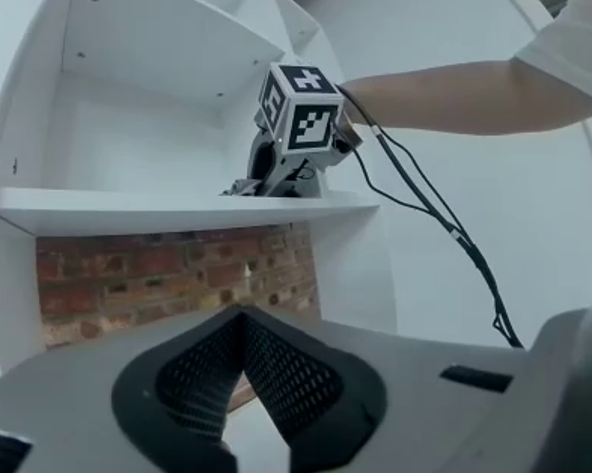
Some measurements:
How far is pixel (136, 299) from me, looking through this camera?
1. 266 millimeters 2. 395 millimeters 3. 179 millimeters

2

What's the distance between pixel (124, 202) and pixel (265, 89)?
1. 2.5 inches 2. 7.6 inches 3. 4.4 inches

2

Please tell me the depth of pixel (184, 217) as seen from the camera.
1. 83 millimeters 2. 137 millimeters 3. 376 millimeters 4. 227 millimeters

4

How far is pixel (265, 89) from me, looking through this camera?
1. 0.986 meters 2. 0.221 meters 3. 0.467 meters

2

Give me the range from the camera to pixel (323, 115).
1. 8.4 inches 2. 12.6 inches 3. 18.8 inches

1

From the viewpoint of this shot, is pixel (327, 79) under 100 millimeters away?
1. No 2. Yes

1

